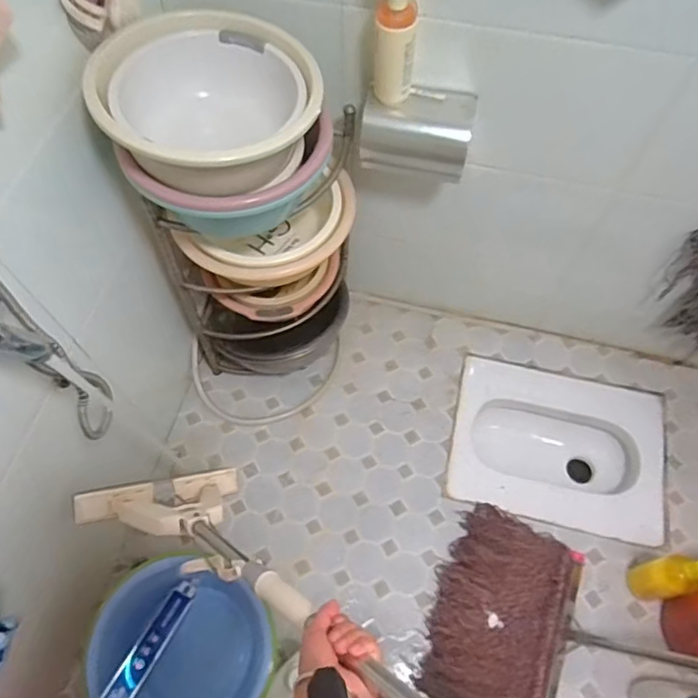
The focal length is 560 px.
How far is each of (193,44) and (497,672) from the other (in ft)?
4.38

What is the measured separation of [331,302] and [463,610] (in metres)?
0.78

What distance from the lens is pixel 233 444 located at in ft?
4.80

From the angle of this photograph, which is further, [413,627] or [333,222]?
[413,627]

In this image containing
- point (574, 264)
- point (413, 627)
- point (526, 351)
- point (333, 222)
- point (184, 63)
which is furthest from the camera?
point (526, 351)

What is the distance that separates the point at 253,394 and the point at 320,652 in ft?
3.39

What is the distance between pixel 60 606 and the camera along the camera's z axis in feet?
4.00

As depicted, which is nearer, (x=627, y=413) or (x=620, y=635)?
(x=620, y=635)

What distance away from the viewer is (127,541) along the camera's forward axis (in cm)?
130.4

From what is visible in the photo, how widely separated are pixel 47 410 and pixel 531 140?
3.410 feet

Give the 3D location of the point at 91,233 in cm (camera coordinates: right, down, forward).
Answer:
(-44.9, -20.2, 97.1)

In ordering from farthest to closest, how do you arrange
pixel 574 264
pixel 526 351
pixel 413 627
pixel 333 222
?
pixel 526 351 > pixel 574 264 > pixel 413 627 > pixel 333 222

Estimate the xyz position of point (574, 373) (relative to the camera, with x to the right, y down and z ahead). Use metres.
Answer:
(0.641, 0.070, 1.593)

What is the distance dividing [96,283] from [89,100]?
0.33 metres

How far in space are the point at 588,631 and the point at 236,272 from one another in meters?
1.08

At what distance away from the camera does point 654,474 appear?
143.9cm

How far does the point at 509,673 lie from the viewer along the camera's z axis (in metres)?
1.19

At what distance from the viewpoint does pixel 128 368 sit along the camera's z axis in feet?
3.81

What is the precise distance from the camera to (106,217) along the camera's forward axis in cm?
99.8

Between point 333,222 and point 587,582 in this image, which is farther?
point 587,582

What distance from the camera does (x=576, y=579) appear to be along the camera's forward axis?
128.9cm

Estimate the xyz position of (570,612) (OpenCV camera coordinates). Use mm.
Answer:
(496, 589, 1249)

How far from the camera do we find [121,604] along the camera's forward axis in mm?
977
